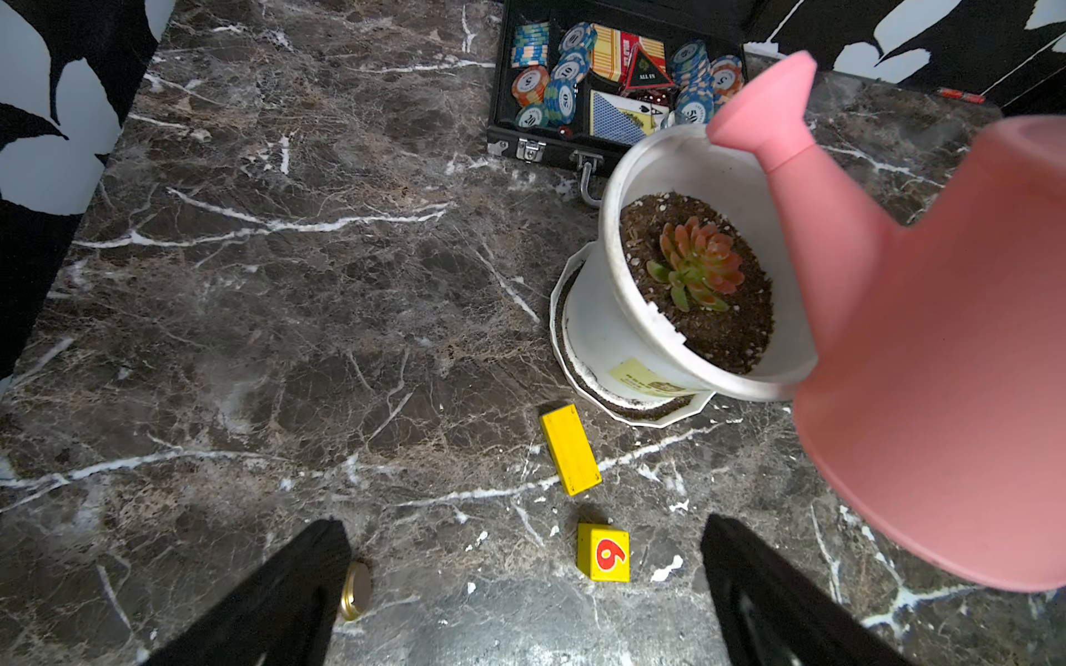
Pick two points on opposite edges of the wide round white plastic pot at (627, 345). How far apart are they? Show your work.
True size ~ 14.0 cm
Edges: (638, 144), (703, 391)
Apparent size = sqrt((703 - 638)**2 + (391 - 144)**2) = 255 px
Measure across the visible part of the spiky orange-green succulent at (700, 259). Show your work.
True size ~ 5.7 cm
Edges: (678, 307), (716, 226)
Apparent size = sqrt((716 - 678)**2 + (307 - 226)**2) = 89 px
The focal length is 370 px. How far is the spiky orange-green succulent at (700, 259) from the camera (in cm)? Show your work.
Distance from the camera = focal length * true size / apparent size = 370 * 5.7 / 89 = 23.7 cm
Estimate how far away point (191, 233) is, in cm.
30.5
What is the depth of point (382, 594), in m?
0.252
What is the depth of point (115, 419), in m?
0.257
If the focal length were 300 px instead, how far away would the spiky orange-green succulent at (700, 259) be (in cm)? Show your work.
Distance from the camera = focal length * true size / apparent size = 300 * 5.7 / 89 = 19.2 cm
